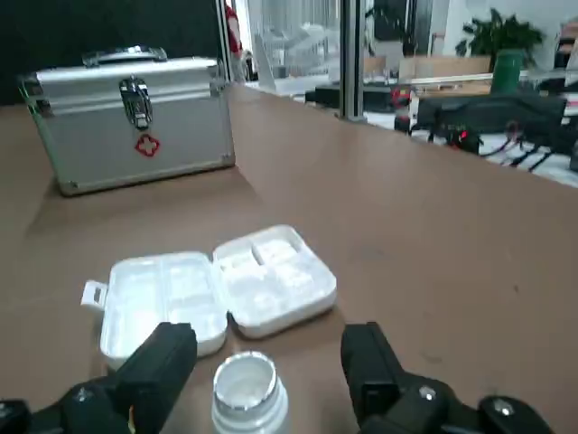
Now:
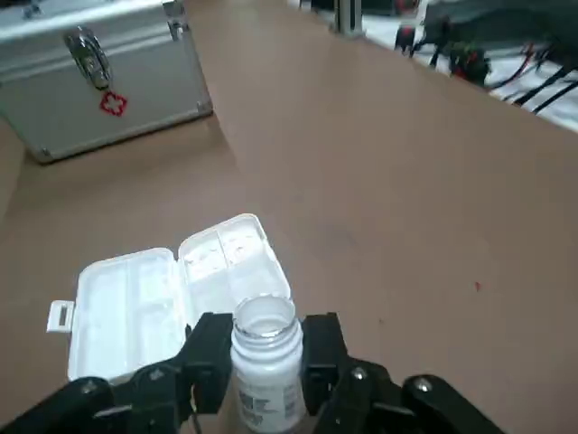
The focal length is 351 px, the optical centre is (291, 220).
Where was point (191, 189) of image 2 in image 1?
[217, 217]
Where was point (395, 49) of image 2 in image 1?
[395, 129]
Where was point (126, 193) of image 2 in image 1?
[152, 219]
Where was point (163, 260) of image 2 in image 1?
[195, 264]
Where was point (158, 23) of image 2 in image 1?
[201, 81]
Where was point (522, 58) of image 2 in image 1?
[505, 137]
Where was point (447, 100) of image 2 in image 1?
[449, 162]
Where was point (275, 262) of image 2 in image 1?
[316, 260]
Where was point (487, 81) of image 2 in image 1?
[480, 151]
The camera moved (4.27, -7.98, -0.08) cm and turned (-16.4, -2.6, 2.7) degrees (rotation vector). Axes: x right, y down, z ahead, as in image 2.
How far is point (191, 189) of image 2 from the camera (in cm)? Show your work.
Match in image 1: (217, 217)
Lens distortion: small
Without the rotation = (217, 217) rotated by (16.4, 2.6, -2.7) degrees = (228, 117)
Disparity in y = 117 − 189 = -72 px
Pixels from centre = 117 − 220 = -103 px
Depth = (focal length × move down − pixels from centre × move ahead) ÷ disparity = (351 × (-7.98) − (-103) × (-0.08)) ÷ (-72) = (-2800.98 − 8.24) ÷ (-72) = -2809.22 ÷ (-72) = 39.0 cm
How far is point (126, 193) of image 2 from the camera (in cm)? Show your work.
Match in image 1: (152, 219)
Lens distortion: small
Without the rotation = (152, 219) rotated by (16.4, 2.6, -2.7) degrees = (163, 123)
Disparity in y = 123 − 193 = -70 px
Pixels from centre = 123 − 220 = -97 px
Depth = (focal length × move down − pixels from centre × move ahead) ÷ disparity = (351 × (-7.98) − (-97) × (-0.08)) ÷ (-70) = (-2800.98 − 7.76) ÷ (-70) = -2808.74 ÷ (-70) = 40.1 cm
